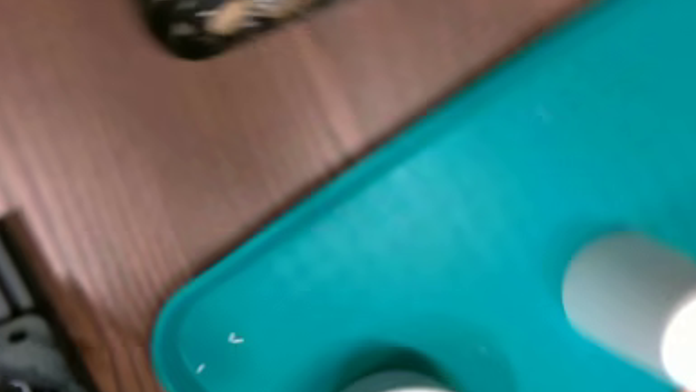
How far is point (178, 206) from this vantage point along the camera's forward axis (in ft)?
1.099

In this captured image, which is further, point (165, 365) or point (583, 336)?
point (583, 336)

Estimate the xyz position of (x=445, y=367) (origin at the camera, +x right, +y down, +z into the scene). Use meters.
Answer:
(0.062, 0.110, 0.377)

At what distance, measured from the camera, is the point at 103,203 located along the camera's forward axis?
1.076 feet

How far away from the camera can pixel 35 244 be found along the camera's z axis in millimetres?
326

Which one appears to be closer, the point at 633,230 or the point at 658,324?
the point at 658,324

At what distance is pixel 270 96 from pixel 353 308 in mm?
136

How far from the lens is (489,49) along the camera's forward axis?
0.346m

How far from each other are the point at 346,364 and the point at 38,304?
18.5 centimetres

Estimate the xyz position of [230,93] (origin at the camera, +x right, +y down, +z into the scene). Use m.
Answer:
(-0.066, -0.058, 0.328)

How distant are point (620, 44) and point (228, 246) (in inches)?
10.22

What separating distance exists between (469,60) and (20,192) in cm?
26.6

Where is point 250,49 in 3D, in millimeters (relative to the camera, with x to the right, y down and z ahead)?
(-55, -81, 326)

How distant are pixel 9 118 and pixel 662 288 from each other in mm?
368

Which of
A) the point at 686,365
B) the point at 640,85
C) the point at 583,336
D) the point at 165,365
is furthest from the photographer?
the point at 583,336

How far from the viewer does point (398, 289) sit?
1.188 ft

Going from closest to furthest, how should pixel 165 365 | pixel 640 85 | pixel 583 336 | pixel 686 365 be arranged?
pixel 686 365 → pixel 165 365 → pixel 640 85 → pixel 583 336

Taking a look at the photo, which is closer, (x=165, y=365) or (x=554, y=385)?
(x=165, y=365)

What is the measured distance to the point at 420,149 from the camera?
34.8 cm

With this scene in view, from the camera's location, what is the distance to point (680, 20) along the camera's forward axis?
1.174ft

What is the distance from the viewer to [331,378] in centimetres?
36.6

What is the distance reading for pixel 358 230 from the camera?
351 millimetres

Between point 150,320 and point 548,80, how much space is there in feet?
0.903
